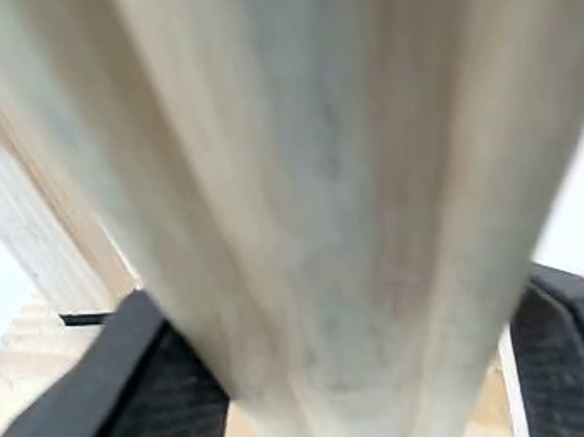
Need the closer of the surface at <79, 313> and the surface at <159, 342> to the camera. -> I'd say the surface at <159, 342>.
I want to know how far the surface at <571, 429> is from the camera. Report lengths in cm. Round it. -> Its depth is about 6 cm.
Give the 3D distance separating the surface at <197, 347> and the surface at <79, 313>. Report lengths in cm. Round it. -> Close to 20 cm.
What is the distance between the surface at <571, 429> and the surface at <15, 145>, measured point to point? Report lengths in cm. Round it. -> 18 cm
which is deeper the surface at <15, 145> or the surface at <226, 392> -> The surface at <15, 145> is farther.
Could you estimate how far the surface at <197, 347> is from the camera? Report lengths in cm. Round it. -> I'd say 7 cm.
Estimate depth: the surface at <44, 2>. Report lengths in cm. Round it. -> Estimated at 4 cm.
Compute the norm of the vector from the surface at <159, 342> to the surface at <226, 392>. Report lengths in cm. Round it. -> ~2 cm
